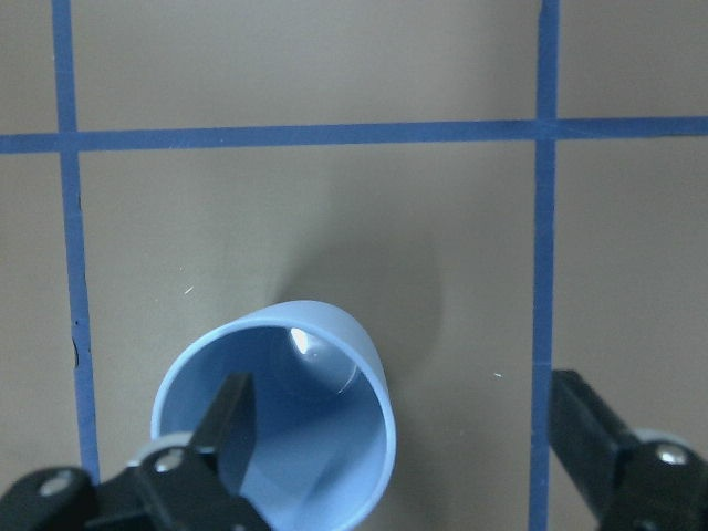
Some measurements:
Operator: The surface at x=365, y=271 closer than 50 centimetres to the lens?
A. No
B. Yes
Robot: B
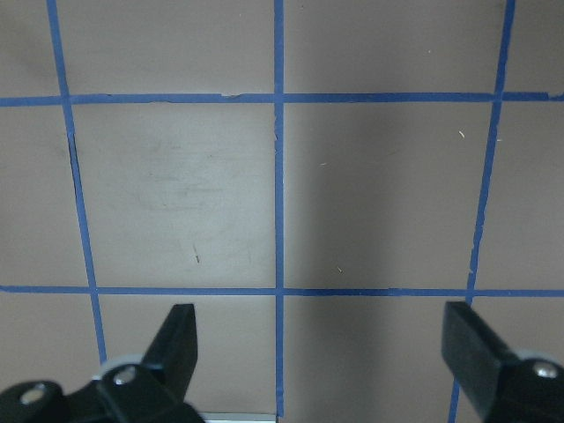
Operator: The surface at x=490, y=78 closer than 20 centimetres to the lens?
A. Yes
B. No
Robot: B
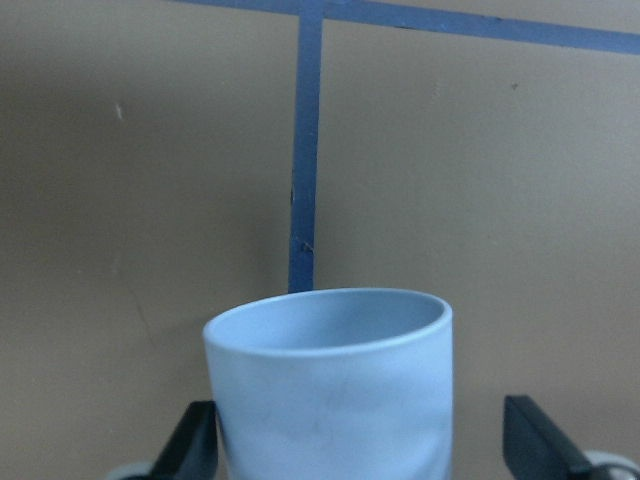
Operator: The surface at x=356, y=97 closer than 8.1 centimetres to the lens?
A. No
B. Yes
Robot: A
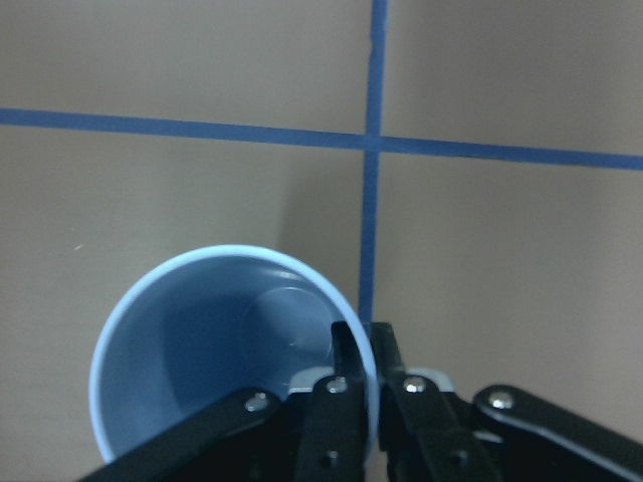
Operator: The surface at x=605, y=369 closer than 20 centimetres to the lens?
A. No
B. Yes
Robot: A
